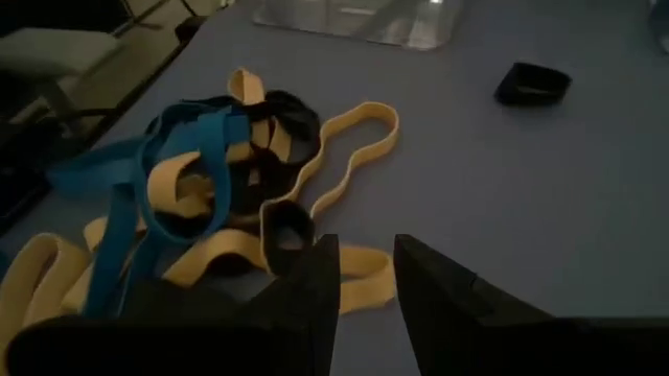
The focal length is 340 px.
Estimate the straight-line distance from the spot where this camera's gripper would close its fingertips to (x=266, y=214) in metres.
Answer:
0.102

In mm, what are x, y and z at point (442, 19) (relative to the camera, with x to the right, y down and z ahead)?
(110, -179, 354)

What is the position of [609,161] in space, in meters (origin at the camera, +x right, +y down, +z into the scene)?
(0.185, -0.020, 0.229)

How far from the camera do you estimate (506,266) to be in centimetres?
19.0

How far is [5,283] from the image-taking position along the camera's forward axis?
193 mm

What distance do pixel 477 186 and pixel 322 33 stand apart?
23.6cm

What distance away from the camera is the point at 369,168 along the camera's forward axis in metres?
0.241

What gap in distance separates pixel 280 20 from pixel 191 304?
32.4cm

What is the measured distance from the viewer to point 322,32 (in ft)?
1.171

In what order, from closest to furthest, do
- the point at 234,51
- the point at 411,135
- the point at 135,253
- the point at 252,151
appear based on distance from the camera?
the point at 135,253 < the point at 252,151 < the point at 411,135 < the point at 234,51

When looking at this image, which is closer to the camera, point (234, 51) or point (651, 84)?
point (651, 84)

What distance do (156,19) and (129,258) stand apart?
2632 millimetres

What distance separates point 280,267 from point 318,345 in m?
0.119

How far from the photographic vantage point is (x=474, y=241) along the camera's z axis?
0.201m

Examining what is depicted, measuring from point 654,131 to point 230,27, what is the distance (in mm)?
401

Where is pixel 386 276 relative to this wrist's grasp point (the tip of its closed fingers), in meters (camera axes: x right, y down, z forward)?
(0.015, 0.027, 0.070)

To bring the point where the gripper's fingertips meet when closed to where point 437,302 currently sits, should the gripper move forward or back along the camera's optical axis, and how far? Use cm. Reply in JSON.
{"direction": "back", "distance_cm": 3.7}

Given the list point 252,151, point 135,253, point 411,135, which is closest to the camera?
point 135,253

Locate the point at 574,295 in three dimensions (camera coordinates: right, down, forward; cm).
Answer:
(12.5, 5.5, 17.8)

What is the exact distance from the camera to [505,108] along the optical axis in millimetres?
268

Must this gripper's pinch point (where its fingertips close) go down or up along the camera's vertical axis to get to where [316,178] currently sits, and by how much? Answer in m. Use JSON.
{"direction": "up", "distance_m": 0.027}

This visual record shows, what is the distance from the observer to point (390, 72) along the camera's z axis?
1.010 ft

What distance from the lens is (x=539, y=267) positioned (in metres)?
0.188

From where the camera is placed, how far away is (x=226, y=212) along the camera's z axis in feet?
0.620

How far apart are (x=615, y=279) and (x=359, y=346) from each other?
14.2 centimetres

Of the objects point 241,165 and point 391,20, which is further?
point 391,20

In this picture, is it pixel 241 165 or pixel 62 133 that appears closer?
pixel 241 165
